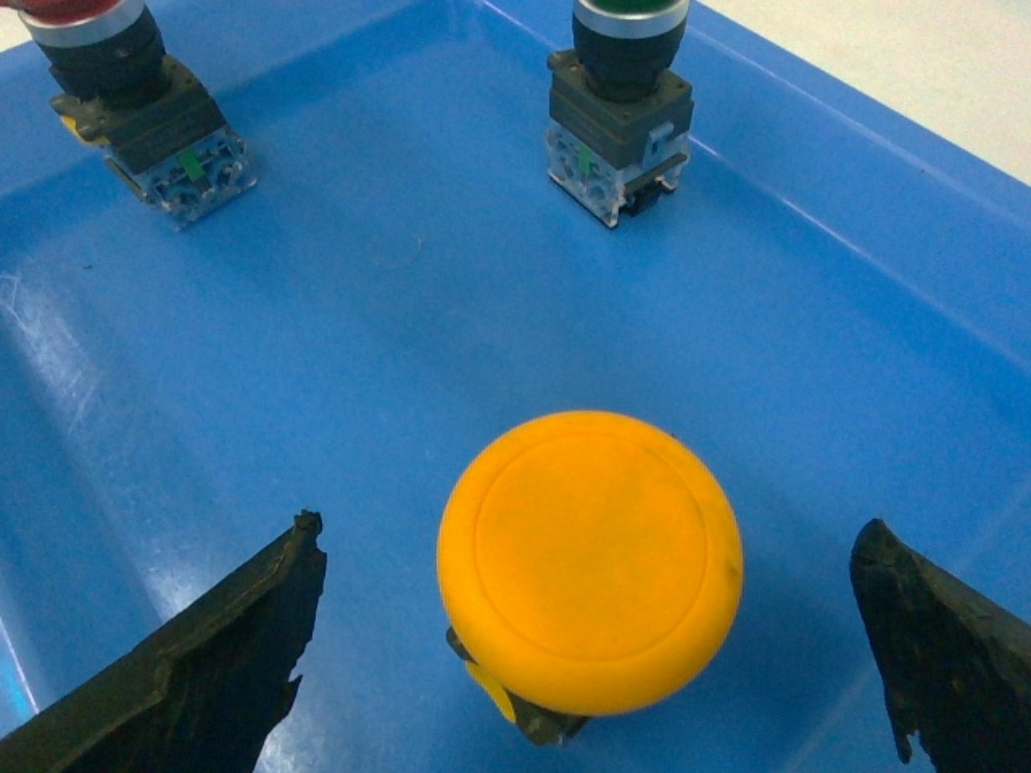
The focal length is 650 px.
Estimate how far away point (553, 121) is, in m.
0.193
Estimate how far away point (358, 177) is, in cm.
21.9
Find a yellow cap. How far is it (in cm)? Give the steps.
Pixel: (592, 562)
Edge pixels: (438, 564), (741, 564)
Apparent size = 741 - 438 = 303 px
Physical size ~ 3.7 cm
Distance = focal length * physical size / apparent size = 650 * 3.7 / 303 = 7.9 cm
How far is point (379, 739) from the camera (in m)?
0.132
